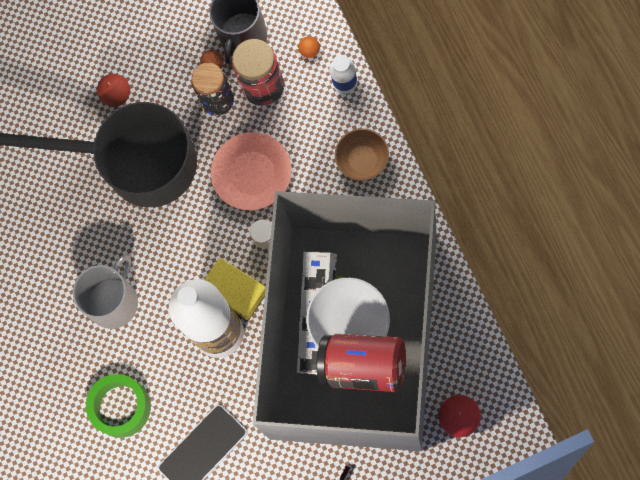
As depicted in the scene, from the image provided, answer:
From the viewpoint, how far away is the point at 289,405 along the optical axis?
8.162ft

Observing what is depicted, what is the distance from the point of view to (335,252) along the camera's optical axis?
2.547m

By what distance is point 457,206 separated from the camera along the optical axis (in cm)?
339.7

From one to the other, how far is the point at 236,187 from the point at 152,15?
1.232ft

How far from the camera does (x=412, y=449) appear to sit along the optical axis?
95.71 inches

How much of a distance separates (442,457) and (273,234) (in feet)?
1.581

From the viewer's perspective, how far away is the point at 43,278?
2.587 m

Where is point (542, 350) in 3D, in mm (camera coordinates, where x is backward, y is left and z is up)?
(-3296, -506, -251)

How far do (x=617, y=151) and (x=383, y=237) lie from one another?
1051mm

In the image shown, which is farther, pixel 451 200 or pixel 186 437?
pixel 451 200

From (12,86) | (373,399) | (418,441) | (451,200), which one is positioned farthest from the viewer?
(451,200)

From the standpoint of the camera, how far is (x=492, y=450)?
2.441m

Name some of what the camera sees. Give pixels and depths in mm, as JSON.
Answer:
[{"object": "cylinder", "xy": [261, 233], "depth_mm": 2526}]

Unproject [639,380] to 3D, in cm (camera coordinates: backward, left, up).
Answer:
(-326.0, -71.9, -31.6)

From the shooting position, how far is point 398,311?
2.511 m

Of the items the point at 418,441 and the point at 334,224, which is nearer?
the point at 418,441

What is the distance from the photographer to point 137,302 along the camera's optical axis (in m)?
2.555

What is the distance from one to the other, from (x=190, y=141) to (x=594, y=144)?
1.219 m
